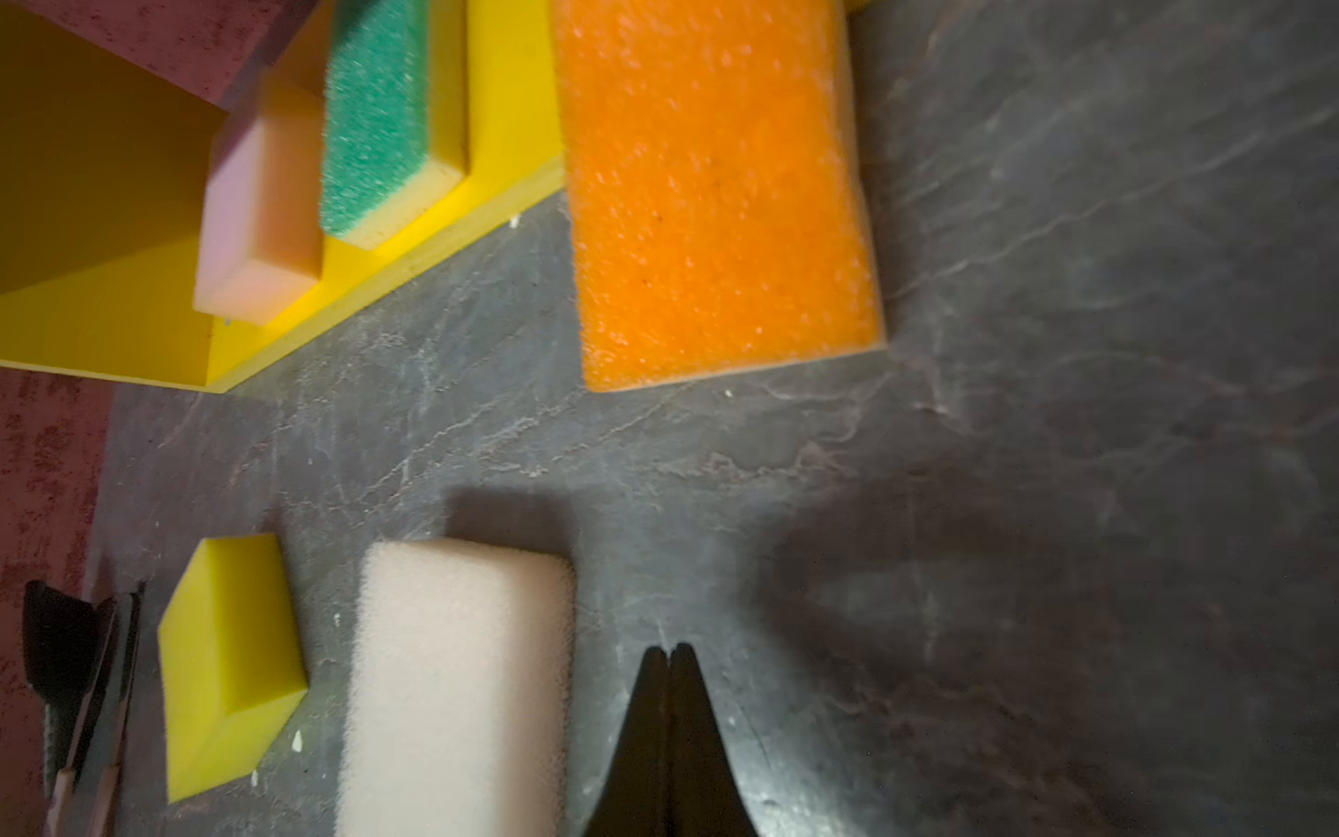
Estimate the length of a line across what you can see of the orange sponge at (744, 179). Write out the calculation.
True span ≈ 6.8 cm
Edges: (569, 196), (856, 169)
Span in the image = √((856 − 569)² + (196 − 169)²) = 288 px
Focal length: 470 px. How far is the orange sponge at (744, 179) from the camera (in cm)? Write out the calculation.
Distance from the camera = focal length × true span / span in the image = 470 × 6.8 / 288 = 11.1 cm
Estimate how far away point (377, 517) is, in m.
0.202
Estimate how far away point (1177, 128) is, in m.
0.081
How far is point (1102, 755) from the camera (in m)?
0.076
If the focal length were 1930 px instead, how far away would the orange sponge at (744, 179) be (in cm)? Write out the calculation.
Distance from the camera = focal length × true span / span in the image = 1930 × 6.8 / 288 = 45.6 cm
